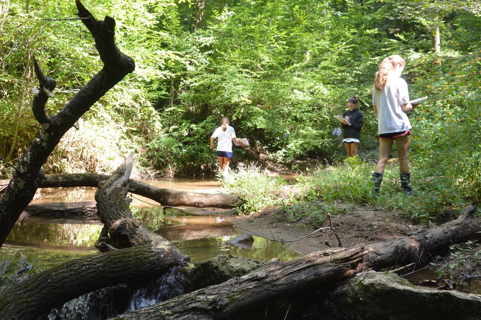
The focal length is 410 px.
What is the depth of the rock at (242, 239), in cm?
612.1
